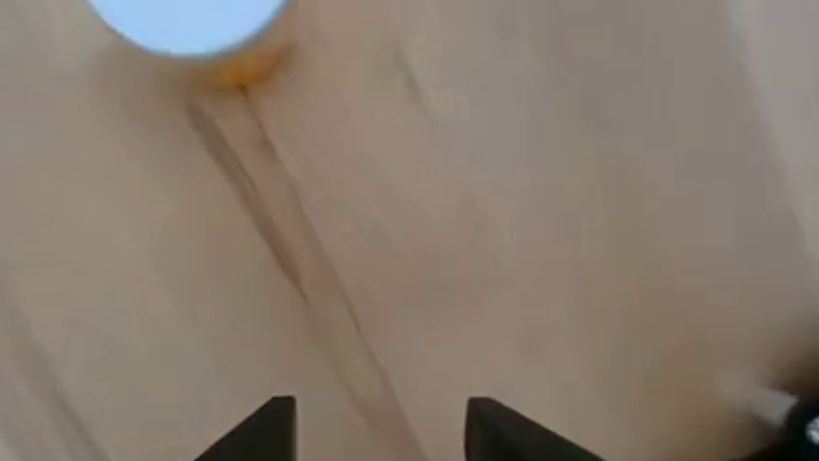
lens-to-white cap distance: 11.7 cm
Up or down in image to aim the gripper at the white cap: Up
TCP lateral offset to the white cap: 3.7 cm to the left
